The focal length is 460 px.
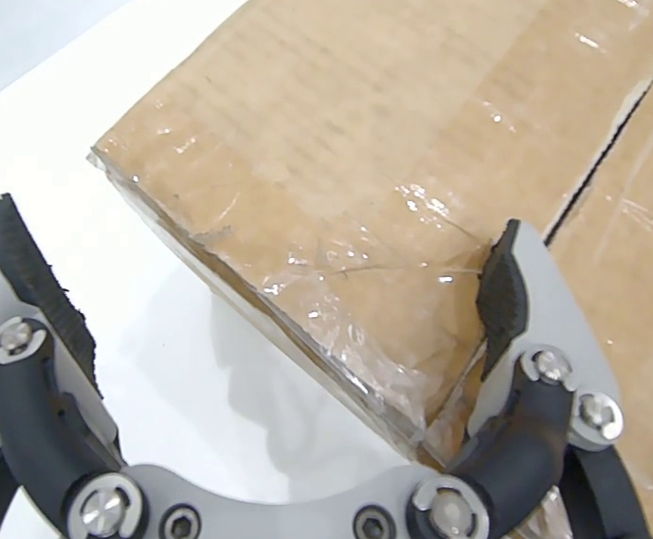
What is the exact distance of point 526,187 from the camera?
129 millimetres

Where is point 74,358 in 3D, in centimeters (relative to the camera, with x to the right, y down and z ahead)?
(-4.9, 1.8, 8.6)

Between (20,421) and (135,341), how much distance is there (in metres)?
0.207

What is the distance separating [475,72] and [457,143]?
0.026 meters

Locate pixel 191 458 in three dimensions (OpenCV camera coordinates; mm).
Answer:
(-73, 102, 250)

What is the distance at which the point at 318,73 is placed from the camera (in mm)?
132

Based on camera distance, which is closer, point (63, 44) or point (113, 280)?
point (113, 280)

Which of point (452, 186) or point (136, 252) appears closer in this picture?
point (452, 186)

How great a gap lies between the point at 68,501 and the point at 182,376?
0.204m

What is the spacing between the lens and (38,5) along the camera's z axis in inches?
45.44

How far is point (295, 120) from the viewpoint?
0.127 meters

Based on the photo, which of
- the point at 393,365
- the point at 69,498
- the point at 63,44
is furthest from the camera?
the point at 63,44

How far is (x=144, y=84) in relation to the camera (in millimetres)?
315

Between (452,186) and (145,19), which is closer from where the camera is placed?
(452,186)

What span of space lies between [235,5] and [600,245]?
327mm

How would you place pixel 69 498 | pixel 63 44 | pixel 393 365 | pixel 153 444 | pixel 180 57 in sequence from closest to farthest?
pixel 69 498
pixel 393 365
pixel 153 444
pixel 180 57
pixel 63 44

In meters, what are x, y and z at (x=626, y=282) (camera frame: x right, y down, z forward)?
(0.077, 0.003, 0.124)

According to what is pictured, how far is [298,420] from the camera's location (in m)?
0.256

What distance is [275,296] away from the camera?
114mm

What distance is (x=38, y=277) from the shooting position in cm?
9.2

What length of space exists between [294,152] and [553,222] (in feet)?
0.238

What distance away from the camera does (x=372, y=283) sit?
4.56 inches

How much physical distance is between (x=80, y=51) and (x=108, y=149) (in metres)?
0.278
